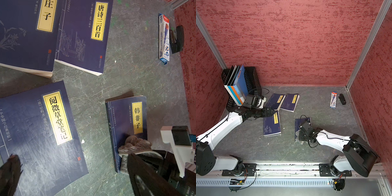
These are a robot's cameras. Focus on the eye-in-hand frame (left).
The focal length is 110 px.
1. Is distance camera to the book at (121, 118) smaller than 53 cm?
Yes
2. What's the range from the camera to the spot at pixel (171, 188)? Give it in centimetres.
7.1
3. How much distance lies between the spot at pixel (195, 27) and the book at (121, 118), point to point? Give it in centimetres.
61.7
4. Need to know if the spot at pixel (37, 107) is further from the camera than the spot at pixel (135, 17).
No
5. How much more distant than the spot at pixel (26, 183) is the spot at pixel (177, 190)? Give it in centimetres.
10.2
